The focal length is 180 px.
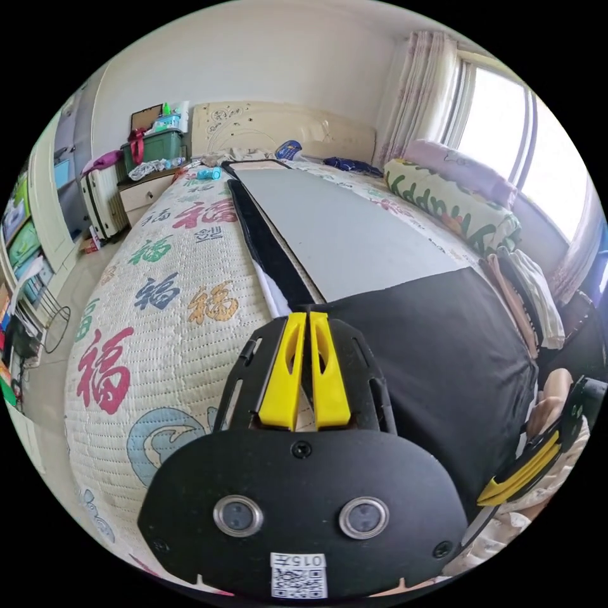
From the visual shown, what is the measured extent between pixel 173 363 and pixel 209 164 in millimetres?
1905

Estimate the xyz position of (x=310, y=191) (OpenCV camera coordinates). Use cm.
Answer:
(2.0, -55.6, 72.3)

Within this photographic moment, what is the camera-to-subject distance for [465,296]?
0.360 meters

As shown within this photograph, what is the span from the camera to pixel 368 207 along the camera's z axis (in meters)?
0.703

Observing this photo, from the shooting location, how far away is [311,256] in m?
0.357

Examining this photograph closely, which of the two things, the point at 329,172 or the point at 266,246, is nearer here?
the point at 266,246

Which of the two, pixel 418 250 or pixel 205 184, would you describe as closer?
pixel 418 250

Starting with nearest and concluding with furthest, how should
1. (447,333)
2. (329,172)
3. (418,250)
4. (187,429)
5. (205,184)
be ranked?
(187,429) → (447,333) → (418,250) → (205,184) → (329,172)

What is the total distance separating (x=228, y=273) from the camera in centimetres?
31.2

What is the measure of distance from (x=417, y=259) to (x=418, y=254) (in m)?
0.047

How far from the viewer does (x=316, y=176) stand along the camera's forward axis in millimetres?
1078

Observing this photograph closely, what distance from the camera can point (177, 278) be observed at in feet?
0.964

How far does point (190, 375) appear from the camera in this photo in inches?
7.62

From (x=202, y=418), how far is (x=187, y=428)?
2.5cm

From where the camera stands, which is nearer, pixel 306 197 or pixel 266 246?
pixel 266 246

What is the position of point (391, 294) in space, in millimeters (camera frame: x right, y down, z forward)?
(161, -30, 311)

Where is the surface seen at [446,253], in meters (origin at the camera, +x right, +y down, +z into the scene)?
(0.587, -0.242, 0.585)

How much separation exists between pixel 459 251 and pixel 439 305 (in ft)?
2.227

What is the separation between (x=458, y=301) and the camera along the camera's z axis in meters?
0.341

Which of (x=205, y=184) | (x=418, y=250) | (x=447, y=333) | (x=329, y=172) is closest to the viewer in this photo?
(x=447, y=333)

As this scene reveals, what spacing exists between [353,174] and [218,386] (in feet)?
7.481

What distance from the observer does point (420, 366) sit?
9.03 inches

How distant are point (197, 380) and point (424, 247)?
2.392ft
